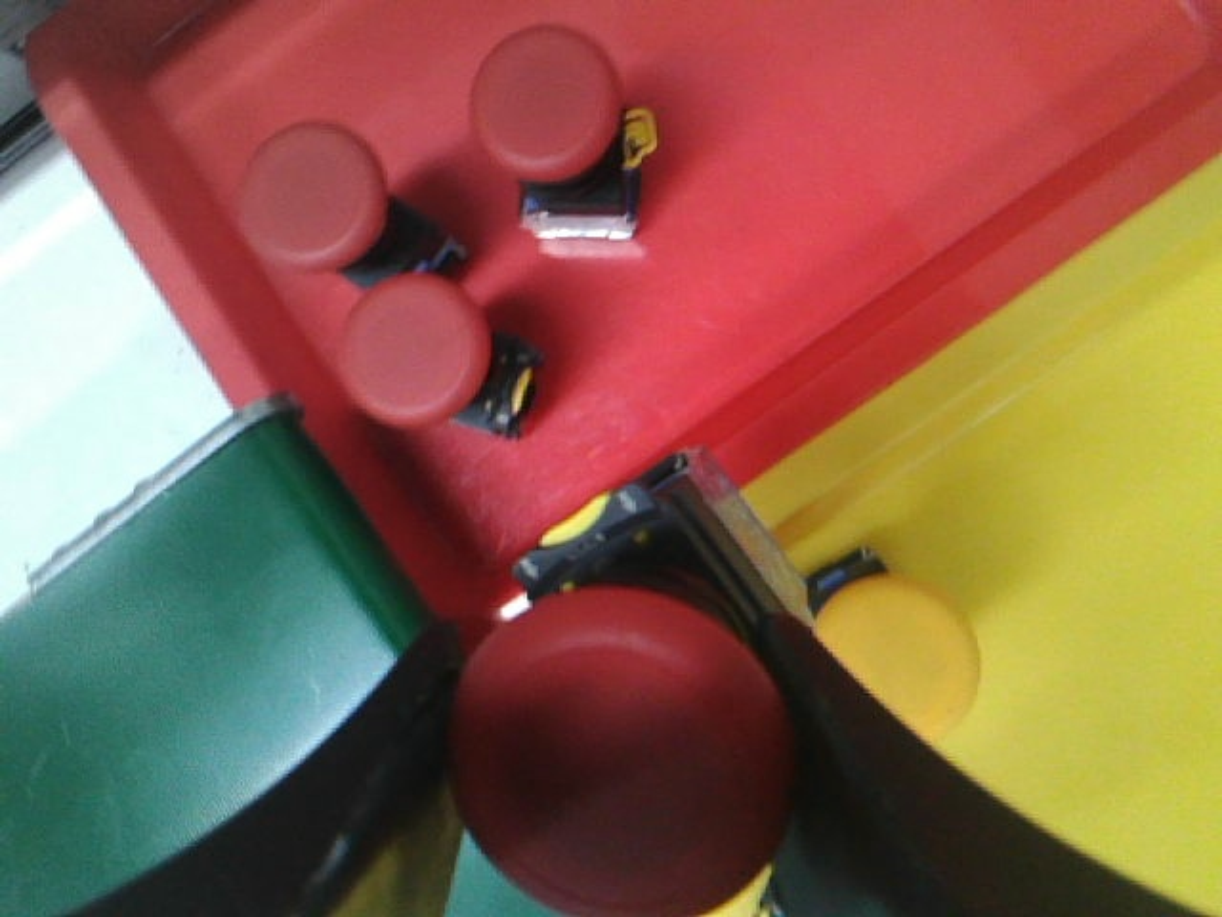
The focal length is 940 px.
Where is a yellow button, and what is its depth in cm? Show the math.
Position in the image: (905, 644)
Edges: (848, 585), (969, 707)
Apparent size = √((969 - 848)² + (707 - 585)²) = 172 px
Real size ≈ 3.7 cm
Depth = focal length · real size / apparent size = 940 · 3.7 / 172 = 20.2 cm
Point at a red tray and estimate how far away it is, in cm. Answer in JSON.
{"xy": [875, 167], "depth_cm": 29.4}
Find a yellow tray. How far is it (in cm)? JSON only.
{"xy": [1033, 476], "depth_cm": 28.3}
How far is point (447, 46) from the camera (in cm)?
31.4
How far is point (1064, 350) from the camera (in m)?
0.278
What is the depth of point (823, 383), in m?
0.264
